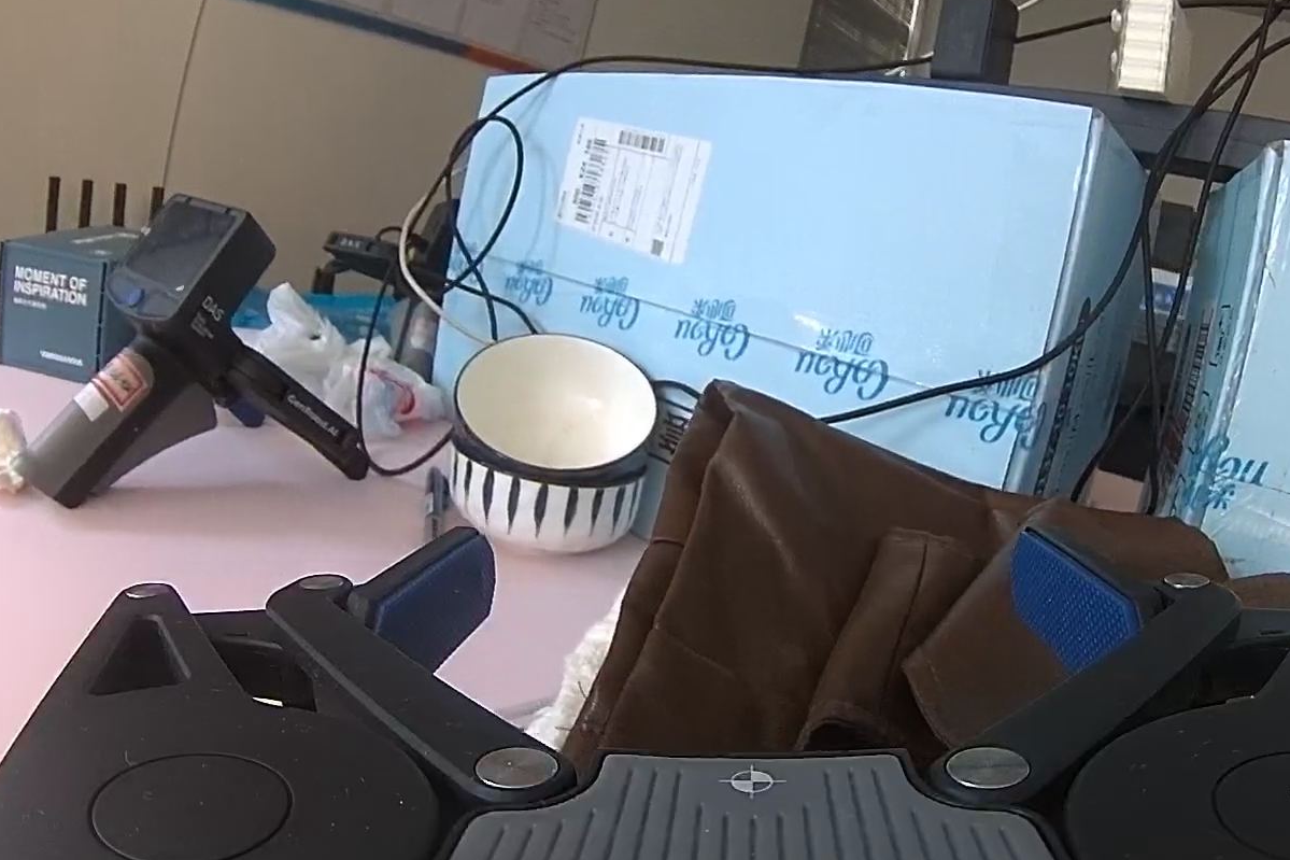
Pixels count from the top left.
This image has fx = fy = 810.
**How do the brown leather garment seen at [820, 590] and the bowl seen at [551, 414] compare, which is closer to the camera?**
The brown leather garment

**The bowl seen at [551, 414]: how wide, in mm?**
103 mm

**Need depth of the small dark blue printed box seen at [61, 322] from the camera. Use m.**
0.414 m

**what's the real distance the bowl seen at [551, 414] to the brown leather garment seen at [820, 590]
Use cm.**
25.2 cm

